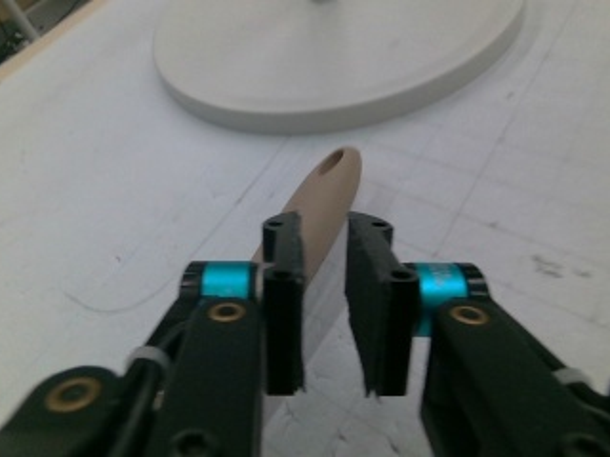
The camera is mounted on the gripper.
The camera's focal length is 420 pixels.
depth of point (63, 267)
(in millimeters) A rough figure will do. Format: JSON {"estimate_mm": 170}
Please report the distance between the lens and the handle seen at (319, 204). (in millimeters) A rough figure will do. Format: JSON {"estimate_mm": 137}
Give the depth of point (342, 258) relative to the camera. (in millimeters) A rough figure will do. Format: JSON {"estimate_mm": 143}
